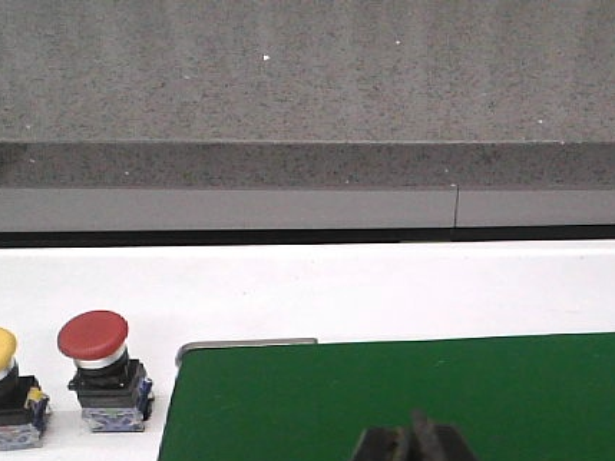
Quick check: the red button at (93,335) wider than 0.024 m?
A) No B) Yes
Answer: B)
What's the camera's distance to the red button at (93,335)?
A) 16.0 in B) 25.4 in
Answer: A)
